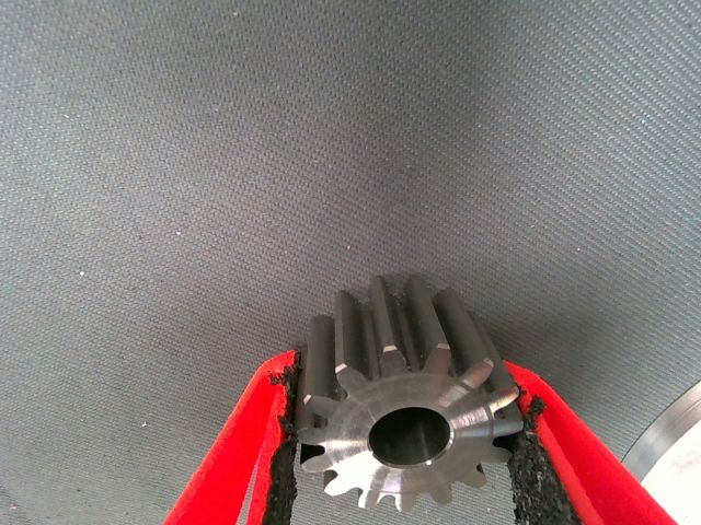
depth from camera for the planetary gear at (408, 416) Roughly 3.2 inches.
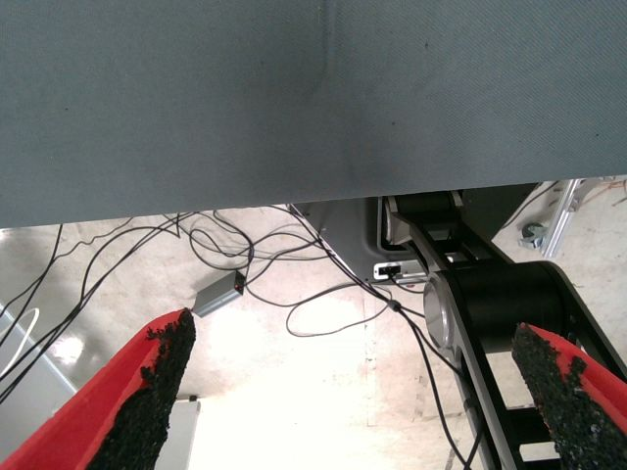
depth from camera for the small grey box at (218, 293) Roughly 54.2 inches.
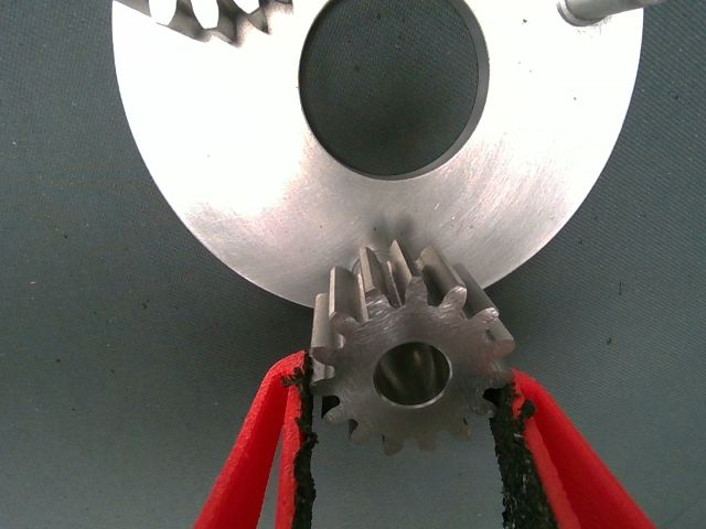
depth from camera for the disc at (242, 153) Roughly 4.4 inches.
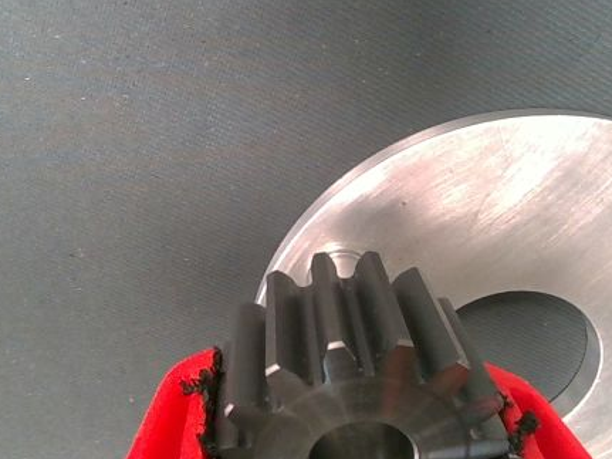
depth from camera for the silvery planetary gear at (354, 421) Roughly 2.9 inches.
